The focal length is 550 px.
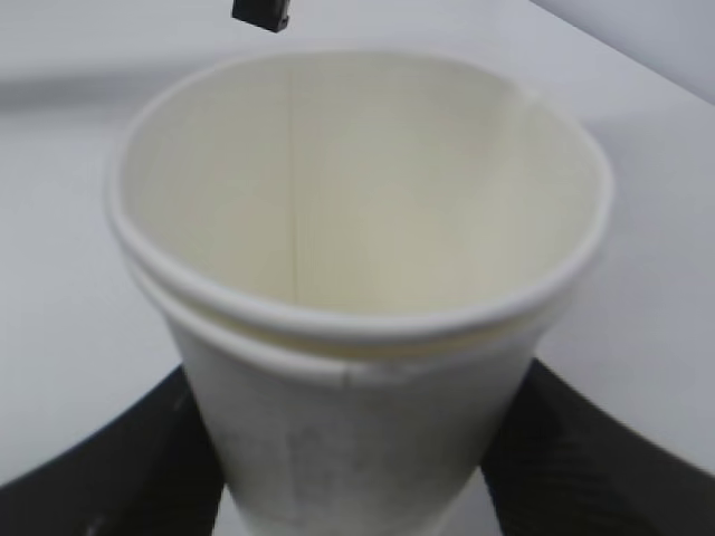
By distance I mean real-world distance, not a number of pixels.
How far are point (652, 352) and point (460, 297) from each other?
0.156 m

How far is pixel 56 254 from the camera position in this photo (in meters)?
0.270

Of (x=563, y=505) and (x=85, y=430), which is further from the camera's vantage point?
(x=85, y=430)

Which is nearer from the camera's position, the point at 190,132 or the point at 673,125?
the point at 190,132

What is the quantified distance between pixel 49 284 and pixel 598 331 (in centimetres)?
24.6

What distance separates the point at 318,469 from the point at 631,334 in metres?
0.201

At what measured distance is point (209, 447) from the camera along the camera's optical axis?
0.313ft

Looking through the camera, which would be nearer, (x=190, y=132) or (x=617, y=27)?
(x=190, y=132)

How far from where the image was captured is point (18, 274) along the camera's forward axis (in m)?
0.258

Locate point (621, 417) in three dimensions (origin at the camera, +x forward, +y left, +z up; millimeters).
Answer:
(205, -97, -63)

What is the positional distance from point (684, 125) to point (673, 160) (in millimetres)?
55

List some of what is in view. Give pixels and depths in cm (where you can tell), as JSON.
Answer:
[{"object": "plain white flat table", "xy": [67, 290], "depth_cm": 25.0}, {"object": "small white tapered paper cup", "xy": [358, 336]}]

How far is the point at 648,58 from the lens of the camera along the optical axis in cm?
46.7

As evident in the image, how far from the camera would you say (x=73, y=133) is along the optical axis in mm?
366

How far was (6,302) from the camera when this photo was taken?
0.798ft

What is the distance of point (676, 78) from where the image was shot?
1.451ft

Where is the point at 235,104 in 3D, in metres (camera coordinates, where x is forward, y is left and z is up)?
(0.091, 0.021, 0.024)

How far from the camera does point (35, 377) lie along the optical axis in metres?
0.212
